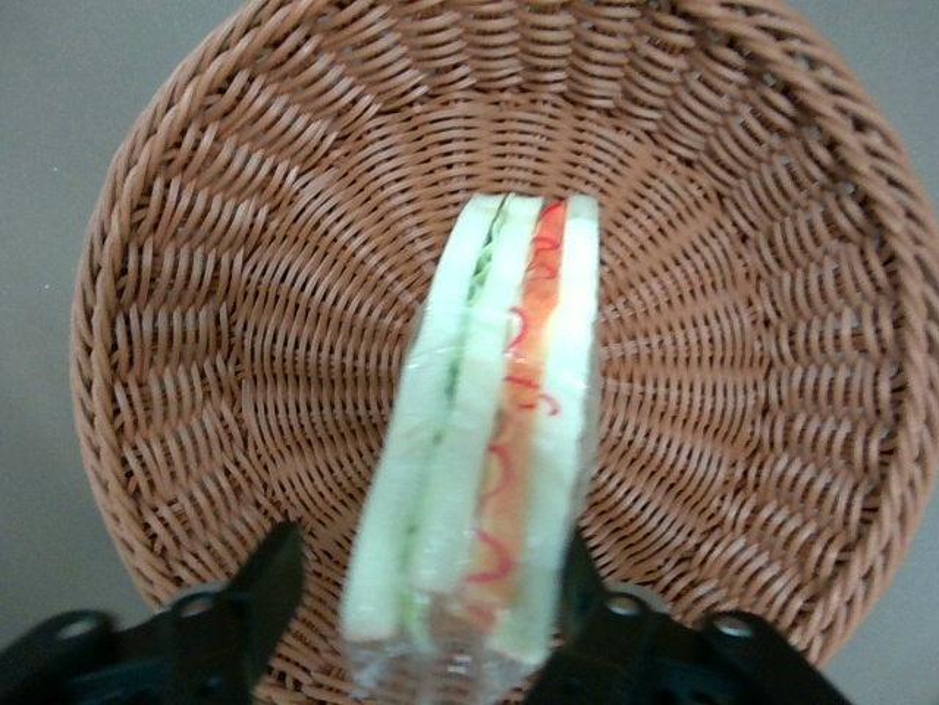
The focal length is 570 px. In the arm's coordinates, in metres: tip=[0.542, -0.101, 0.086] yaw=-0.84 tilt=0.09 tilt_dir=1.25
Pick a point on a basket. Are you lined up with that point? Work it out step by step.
Basket: at (288, 184)
Spot straight below the gripper: (431, 542)
Error right in the picture ≈ -0.063 m
Error up in the picture ≈ 0.117 m
Picture right, in the arm's axes = (cos(yaw), sin(yaw)) = (cos(-0.84), sin(-0.84)) = (0.667, -0.745)
Picture up, in the arm's axes = (-sin(yaw), cos(yaw)) = (0.745, 0.667)
Move = error right × picture right + error up × picture up = -0.063 × (0.667, -0.745) + 0.117 × (0.745, 0.667) = (0.045, 0.125) m
New position = tip + move = (0.542, -0.101) + (0.045, 0.125) = (0.587, 0.024) m
Distance to move = √(0.045² + 0.125²) = 0.133 m
Lined up (within 0.02 m)? 0.133 ≥ 0.02, so no
